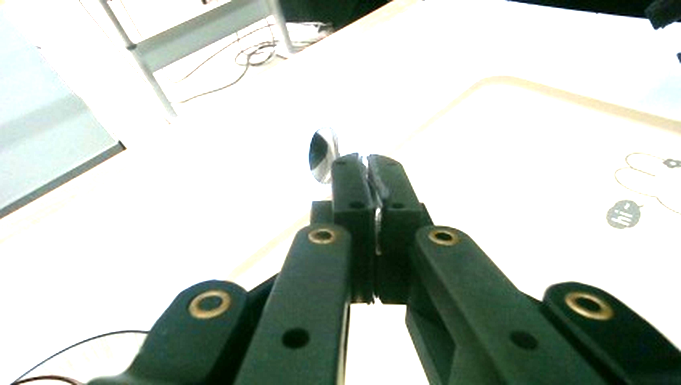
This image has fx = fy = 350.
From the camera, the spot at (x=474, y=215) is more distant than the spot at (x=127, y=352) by 47 millimetres.
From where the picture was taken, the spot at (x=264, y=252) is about 282 millimetres away.
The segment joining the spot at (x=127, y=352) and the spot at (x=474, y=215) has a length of 267 millimetres.
